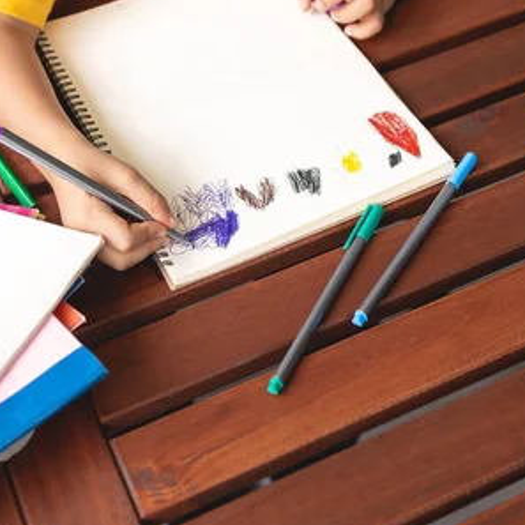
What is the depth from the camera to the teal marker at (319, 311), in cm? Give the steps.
Edge pixels: (379, 204), (269, 394)
Real size parallel to the image plane ~ 13.9 cm
Apparent size = sqrt((379 - 269)**2 + (394 - 204)**2) = 220 px
Focal length ~ 1110 px
Distance = focal length * real size / apparent size = 1110 * 13.9 / 220 = 70.1 cm
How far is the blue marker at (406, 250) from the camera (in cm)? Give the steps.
Edge pixels: (474, 154), (354, 327)
Real size parallel to the image plane ~ 13.9 cm
Apparent size = sqrt((474 - 354)**2 + (327 - 154)**2) = 211 px
Distance = focal length * real size / apparent size = 1110 * 13.9 / 211 = 73.1 cm
